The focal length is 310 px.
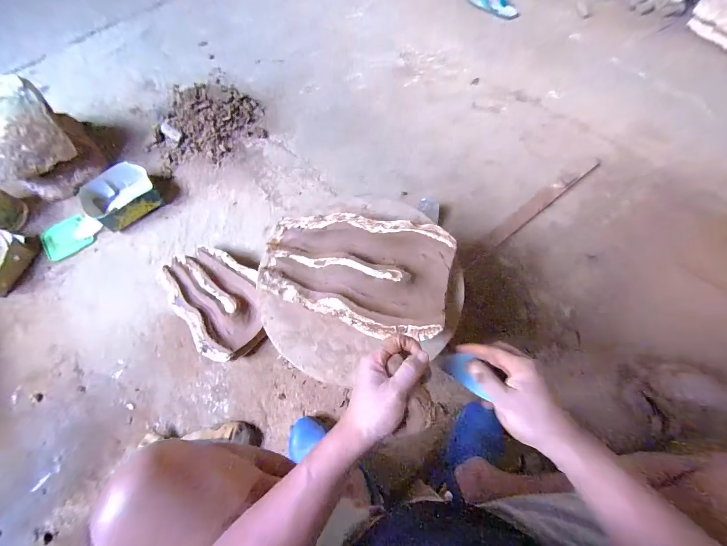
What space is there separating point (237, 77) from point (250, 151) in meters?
0.40

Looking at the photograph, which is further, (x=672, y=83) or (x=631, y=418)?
(x=672, y=83)

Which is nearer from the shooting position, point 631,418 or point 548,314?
point 631,418

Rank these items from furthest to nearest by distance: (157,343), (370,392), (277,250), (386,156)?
(386,156)
(157,343)
(277,250)
(370,392)

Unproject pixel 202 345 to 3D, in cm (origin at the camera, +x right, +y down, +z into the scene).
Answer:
(-40.2, 18.1, 76.5)

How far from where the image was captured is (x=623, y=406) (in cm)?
64.4

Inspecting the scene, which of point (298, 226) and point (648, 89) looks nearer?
point (298, 226)

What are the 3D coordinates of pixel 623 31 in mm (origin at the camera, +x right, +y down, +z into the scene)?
(1208, -1123, 1424)

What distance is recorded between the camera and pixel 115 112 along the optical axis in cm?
120.7

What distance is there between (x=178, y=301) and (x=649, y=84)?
2.13 metres

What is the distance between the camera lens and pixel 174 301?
0.84 meters

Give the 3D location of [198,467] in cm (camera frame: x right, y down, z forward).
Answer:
(-19.5, 22.9, 36.2)

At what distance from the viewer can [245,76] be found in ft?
4.08

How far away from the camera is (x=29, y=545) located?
2.144 ft

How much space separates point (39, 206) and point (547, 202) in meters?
1.64

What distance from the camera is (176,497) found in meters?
0.34

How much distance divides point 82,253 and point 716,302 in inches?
71.48

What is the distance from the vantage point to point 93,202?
974 millimetres

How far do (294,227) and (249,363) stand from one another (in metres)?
0.42

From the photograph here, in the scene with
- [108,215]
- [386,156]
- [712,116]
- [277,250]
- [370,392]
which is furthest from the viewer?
[712,116]

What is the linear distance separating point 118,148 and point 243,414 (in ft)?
3.62

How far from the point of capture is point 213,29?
4.748ft

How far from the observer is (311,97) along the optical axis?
1286 mm
